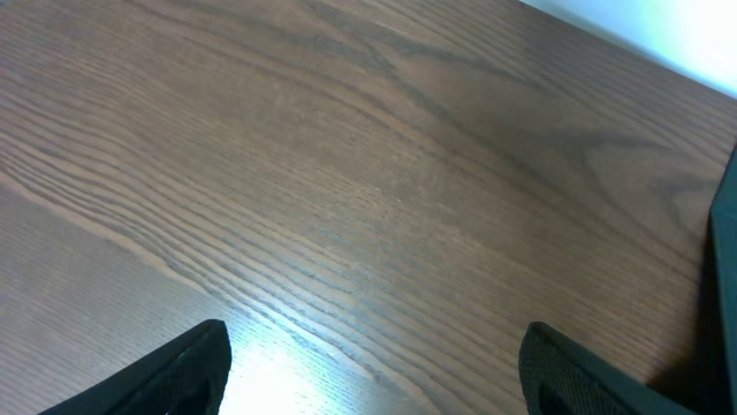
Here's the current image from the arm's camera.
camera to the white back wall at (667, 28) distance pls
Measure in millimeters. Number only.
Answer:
330
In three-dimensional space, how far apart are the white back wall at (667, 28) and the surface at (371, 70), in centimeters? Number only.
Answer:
27
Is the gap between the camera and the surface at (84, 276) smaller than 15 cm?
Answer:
no
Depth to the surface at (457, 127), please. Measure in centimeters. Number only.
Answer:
33
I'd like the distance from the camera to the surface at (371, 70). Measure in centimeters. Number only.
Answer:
33
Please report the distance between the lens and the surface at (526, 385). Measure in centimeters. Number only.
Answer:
9
